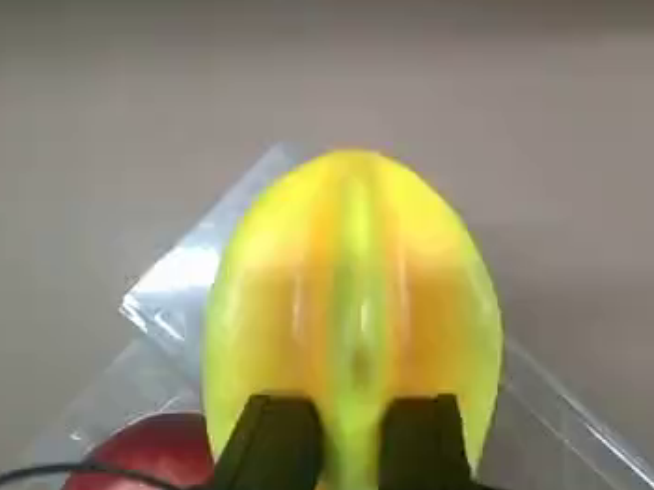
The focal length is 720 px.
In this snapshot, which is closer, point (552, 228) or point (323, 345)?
point (323, 345)

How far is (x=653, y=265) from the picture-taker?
1.187 ft

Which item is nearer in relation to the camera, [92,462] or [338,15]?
[92,462]

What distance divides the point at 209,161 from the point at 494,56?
159mm

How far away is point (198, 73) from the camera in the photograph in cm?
38.1

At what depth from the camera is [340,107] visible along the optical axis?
0.38 meters

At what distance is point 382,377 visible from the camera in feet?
0.47

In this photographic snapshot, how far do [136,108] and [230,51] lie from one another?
0.06 m

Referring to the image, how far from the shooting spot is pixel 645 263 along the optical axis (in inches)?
14.26

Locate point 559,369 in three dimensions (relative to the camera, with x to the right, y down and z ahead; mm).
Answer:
(120, 64, 363)

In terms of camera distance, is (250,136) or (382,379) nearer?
(382,379)

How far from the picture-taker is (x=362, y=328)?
14.6 centimetres

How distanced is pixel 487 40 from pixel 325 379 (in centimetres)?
27.7

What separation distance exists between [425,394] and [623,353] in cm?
25.3

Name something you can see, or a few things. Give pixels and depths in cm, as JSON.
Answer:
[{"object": "end star fruit", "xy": [351, 293], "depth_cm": 14.9}]

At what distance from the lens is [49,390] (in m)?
0.38

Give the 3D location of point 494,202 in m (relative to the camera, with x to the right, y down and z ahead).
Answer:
(0.087, -0.022, 0.368)

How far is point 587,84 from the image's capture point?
1.206ft
